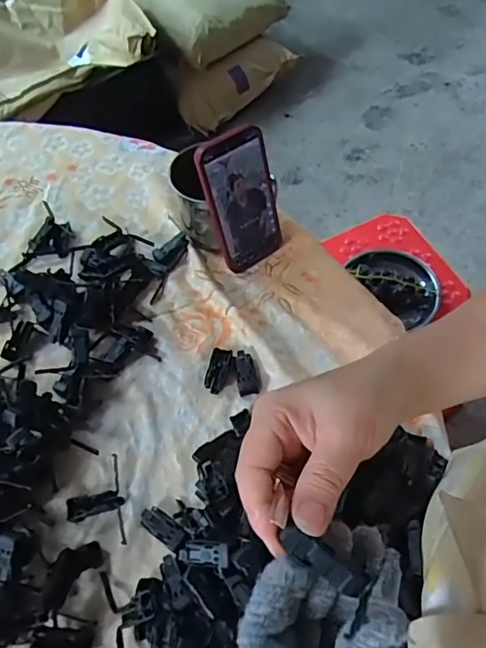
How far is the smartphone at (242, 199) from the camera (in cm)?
57.3
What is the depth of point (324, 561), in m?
0.23
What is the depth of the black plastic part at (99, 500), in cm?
48.1
